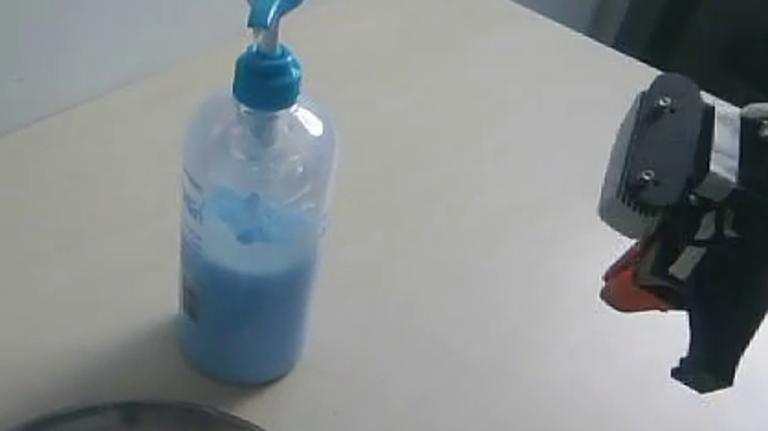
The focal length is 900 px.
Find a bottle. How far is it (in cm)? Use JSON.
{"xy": [261, 143], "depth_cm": 47.1}
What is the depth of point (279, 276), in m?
0.51
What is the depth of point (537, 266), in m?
0.68
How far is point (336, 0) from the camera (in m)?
0.96
